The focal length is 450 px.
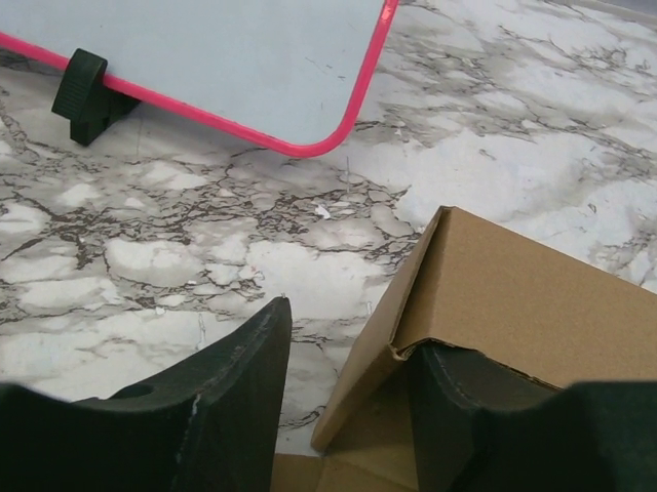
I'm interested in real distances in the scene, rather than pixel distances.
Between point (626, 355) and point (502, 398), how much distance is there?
0.061 m

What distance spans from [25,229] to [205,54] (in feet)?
0.350

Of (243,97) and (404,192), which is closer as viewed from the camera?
(243,97)

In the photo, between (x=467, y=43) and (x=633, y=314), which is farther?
(x=467, y=43)

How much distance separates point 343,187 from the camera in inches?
9.63

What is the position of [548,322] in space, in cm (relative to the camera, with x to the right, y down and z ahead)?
(5.5, 1.9, 10.7)

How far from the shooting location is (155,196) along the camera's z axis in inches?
8.53

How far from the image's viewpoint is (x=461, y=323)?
0.104 metres

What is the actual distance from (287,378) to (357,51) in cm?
14.4

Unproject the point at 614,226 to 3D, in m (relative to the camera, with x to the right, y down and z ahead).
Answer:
(0.187, -0.013, 0.275)

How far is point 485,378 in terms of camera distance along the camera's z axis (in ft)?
0.258

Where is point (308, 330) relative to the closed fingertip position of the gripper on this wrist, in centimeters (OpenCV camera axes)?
(-1.4, 1.6, 4.6)

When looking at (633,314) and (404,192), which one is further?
(404,192)

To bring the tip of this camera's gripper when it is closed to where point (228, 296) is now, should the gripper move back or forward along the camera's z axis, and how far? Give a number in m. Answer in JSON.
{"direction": "forward", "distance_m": 0.047}

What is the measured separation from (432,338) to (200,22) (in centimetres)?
17.7

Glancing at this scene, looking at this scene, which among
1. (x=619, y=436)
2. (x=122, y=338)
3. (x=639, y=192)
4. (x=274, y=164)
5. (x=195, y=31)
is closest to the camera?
(x=619, y=436)

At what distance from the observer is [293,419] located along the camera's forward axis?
17.3cm

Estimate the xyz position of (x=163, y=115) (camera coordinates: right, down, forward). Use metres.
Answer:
(-0.087, -0.070, 0.246)

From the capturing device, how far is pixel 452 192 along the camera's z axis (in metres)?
0.260

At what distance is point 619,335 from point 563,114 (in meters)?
0.280

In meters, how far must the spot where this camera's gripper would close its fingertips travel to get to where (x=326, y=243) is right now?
0.076

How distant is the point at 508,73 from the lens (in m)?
0.349

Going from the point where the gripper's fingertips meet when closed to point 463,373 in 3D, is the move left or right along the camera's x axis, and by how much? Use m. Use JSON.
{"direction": "right", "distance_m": 0.020}

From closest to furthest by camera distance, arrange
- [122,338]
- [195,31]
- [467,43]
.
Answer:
[122,338] → [195,31] → [467,43]

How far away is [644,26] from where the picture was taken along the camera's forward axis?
47.4 centimetres

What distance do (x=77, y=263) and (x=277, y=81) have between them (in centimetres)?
11.5

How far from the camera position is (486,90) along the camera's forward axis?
1.076ft
